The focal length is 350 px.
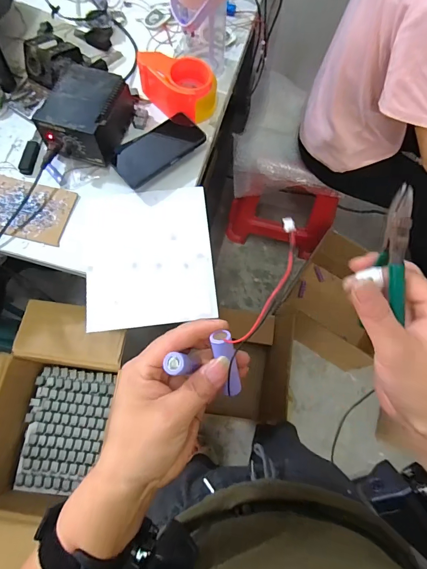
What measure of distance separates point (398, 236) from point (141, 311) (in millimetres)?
427

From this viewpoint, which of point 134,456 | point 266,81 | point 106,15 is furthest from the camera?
point 266,81

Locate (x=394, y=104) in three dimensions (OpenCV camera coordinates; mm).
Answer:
(316, -315, 610)

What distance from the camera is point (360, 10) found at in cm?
60.6

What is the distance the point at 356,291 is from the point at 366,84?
0.64m

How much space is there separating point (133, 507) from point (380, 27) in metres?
0.76

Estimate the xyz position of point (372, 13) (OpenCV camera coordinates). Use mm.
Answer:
(266, -454, 584)

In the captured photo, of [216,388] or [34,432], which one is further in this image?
[34,432]

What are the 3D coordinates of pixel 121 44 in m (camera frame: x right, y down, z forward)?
(-0.193, -0.504, 0.733)

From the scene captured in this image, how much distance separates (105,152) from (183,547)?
22.86 inches

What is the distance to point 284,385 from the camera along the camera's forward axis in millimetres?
1084

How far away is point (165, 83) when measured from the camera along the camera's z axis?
0.62m

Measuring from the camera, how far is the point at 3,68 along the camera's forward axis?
2.167 ft

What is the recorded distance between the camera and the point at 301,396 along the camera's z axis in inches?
49.90

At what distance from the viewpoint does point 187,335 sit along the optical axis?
23.1 centimetres

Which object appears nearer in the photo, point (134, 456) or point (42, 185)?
point (134, 456)

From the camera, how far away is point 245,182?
108.2cm

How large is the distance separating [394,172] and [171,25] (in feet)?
2.10

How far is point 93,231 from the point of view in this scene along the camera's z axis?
605 mm

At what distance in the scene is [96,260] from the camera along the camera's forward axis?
1.930ft

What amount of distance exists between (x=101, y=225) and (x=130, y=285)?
122 mm

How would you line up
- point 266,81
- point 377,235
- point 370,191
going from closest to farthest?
point 370,191 → point 266,81 → point 377,235

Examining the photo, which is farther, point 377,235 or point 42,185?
point 377,235
